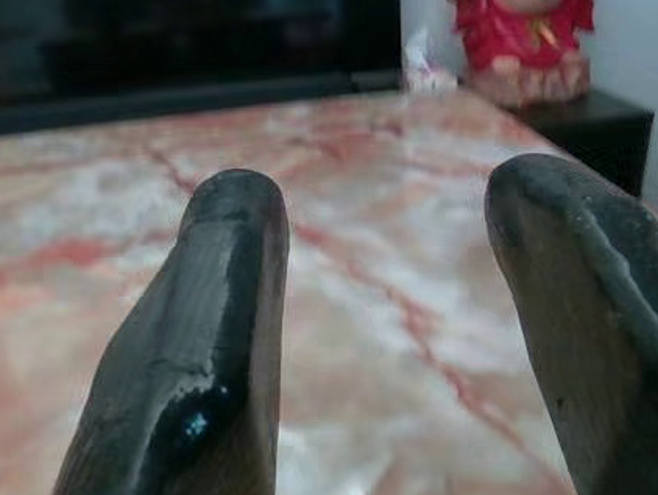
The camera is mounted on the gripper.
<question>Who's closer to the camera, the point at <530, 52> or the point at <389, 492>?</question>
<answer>The point at <389, 492></answer>
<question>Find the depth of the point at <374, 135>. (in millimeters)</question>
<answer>642 millimetres</answer>
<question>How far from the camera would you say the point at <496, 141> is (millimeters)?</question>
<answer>593 millimetres</answer>
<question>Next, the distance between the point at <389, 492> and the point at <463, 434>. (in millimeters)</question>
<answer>44 millimetres</answer>
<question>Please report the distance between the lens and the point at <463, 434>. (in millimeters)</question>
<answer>267 millimetres</answer>
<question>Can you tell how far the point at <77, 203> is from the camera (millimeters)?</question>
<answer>540 millimetres</answer>
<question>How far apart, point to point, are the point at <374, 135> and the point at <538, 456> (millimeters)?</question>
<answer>438 millimetres</answer>
